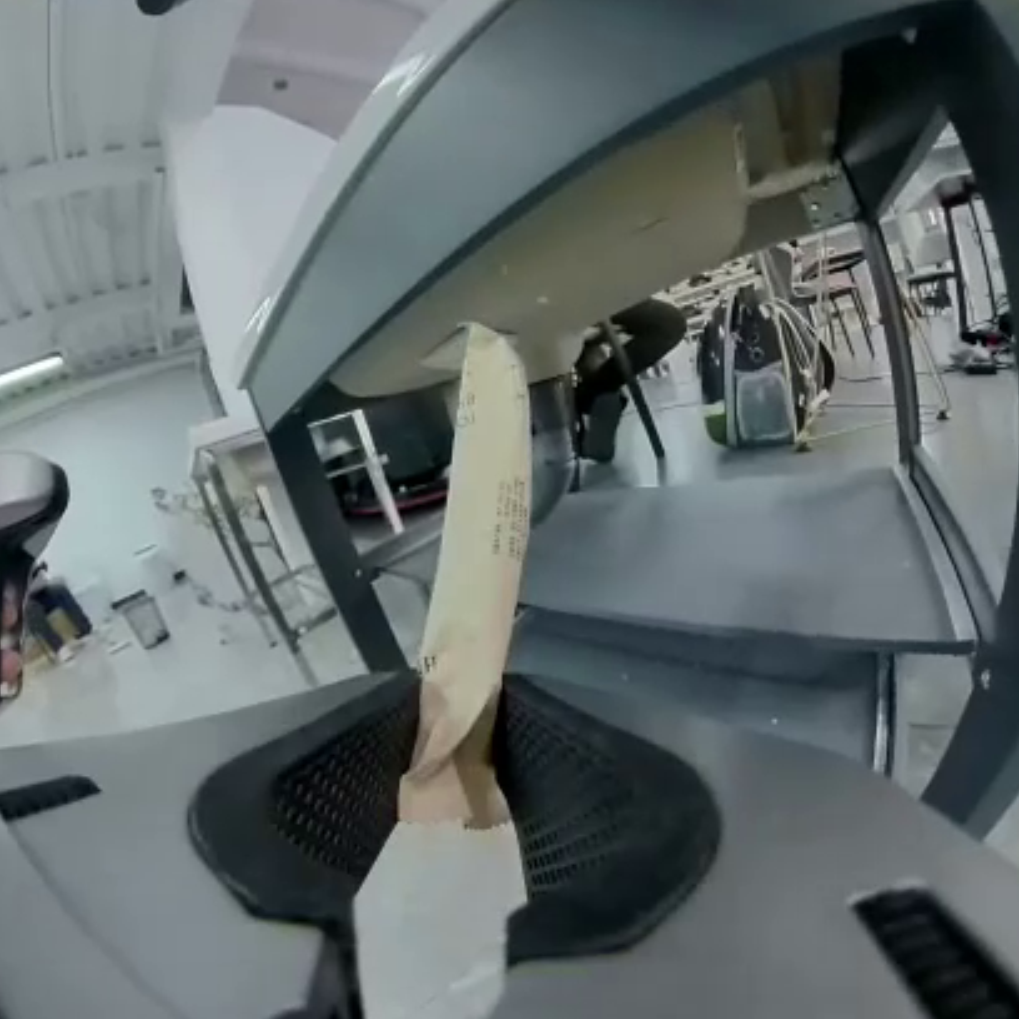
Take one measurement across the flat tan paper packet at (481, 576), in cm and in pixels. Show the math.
True size ~ 2.4 cm
Endpoints: (436, 573), (521, 580)
Apparent size = sqrt((521 - 436)**2 + (580 - 573)**2) = 85 px
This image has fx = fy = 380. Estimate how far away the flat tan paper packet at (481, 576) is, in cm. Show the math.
Depth = focal length * true size / apparent size = 380 * 2.4 / 85 = 10.7 cm
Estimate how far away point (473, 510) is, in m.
0.108
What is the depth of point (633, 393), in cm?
101.5
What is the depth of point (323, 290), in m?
0.246
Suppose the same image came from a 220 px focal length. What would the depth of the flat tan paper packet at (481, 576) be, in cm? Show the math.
Depth = focal length * true size / apparent size = 220 * 2.4 / 85 = 6.2 cm
